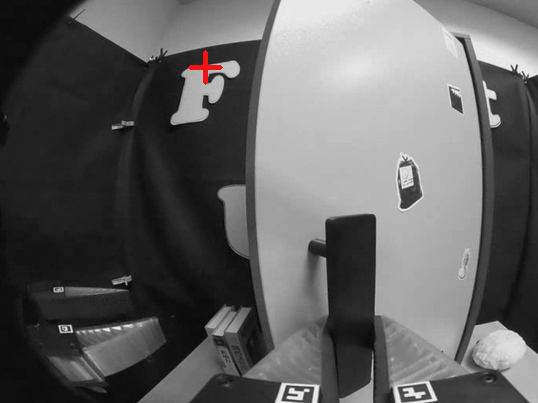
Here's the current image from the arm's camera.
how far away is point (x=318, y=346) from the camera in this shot 0.098m.
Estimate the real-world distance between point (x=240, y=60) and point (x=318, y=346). 1.080m.
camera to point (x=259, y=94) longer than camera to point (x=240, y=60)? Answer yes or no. No.
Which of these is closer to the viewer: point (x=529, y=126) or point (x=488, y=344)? Point (x=488, y=344).
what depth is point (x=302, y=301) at 0.134m.
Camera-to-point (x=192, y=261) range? 0.882m.
